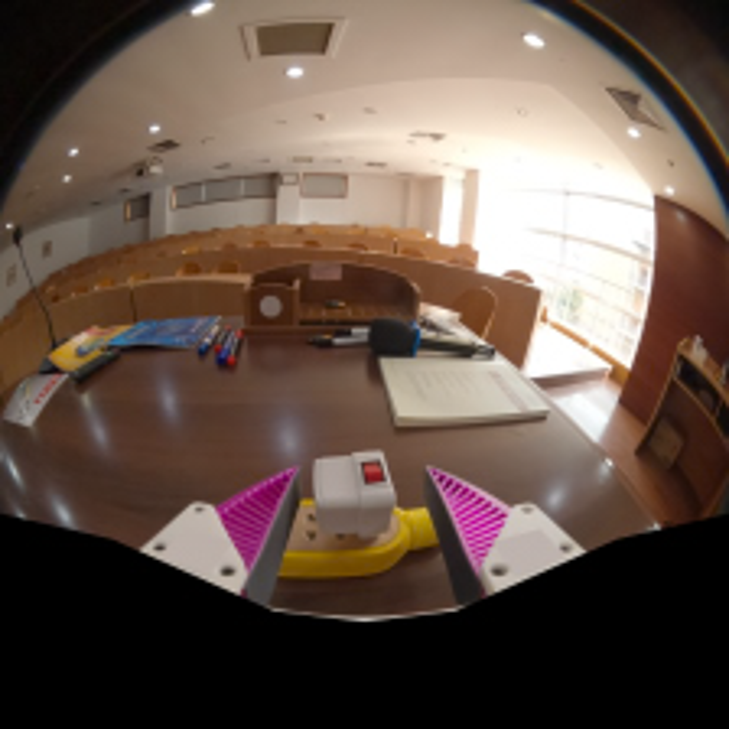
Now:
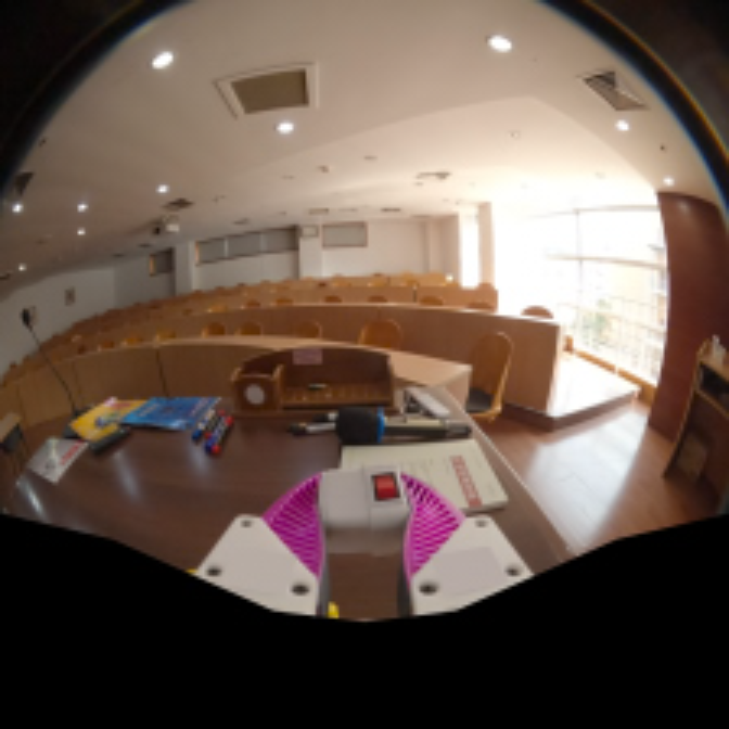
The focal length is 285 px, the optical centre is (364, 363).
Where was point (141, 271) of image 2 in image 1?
[116, 218]
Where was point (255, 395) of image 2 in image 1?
[271, 307]
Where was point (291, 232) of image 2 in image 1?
[270, 180]
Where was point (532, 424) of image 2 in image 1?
hidden
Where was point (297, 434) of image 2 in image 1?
[322, 346]
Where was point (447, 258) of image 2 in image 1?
[426, 217]
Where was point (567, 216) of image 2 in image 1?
[556, 194]
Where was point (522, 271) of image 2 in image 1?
[502, 239]
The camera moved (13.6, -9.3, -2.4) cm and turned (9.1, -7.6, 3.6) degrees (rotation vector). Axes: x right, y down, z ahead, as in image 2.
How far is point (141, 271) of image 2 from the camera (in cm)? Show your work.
In image 1: (116, 218)
Lens distortion: too large to triangulate
Estimated depth ≈ 593.3 cm
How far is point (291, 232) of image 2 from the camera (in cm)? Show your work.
In image 1: (270, 180)
Lens distortion: too large to triangulate
Estimated depth ≈ 667.8 cm
